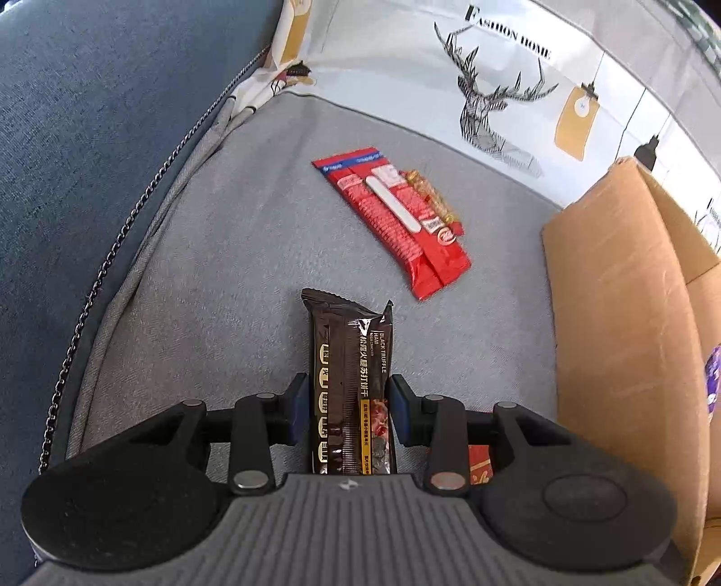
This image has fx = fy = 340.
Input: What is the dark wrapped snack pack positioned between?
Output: The two gripper fingers
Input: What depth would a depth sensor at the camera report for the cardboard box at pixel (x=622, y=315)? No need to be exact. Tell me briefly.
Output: Around 18 cm.
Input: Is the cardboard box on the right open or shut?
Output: Open
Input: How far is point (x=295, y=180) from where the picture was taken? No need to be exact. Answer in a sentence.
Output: That's 25 cm.
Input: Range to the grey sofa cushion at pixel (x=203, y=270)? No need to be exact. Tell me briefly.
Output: Close to 19 cm.
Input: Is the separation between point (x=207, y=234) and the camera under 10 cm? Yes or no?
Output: No.
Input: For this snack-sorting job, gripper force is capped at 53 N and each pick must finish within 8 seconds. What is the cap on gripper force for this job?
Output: The gripper force is capped at 53 N.
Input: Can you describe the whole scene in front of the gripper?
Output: A black gripper is positioned around a dark snack packet over a grey fabric seat. Red packaging and a small amber-wrapped item lie further back, with an open cardboard box on the right. Behind them is pale fabric printed with a deer and hanging lamps.
